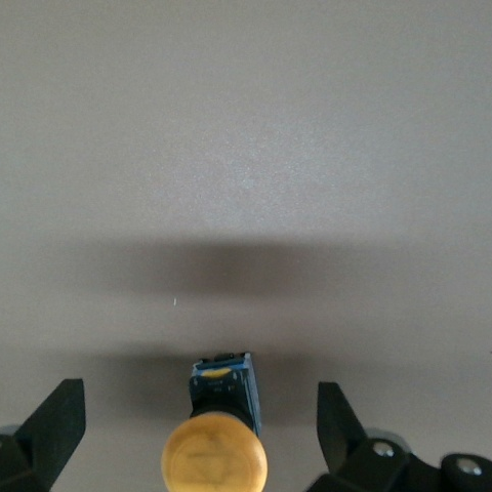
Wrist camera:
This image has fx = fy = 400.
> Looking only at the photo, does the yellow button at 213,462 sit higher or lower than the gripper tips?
lower
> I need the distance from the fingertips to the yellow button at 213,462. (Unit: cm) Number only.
3.1
